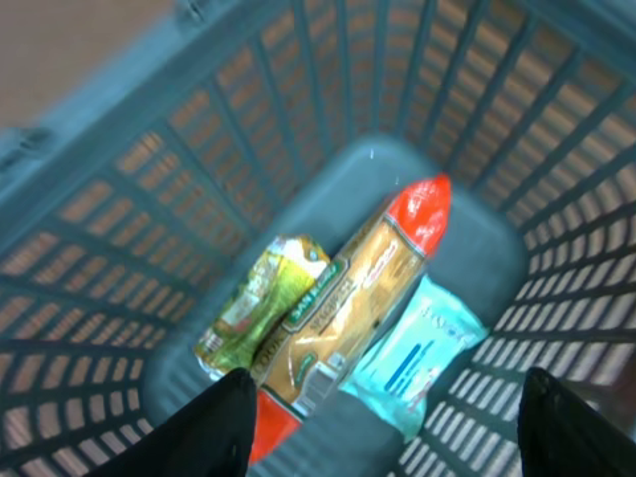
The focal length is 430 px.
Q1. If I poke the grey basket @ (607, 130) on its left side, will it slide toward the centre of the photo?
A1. no

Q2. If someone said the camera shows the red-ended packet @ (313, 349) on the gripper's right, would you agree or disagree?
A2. disagree

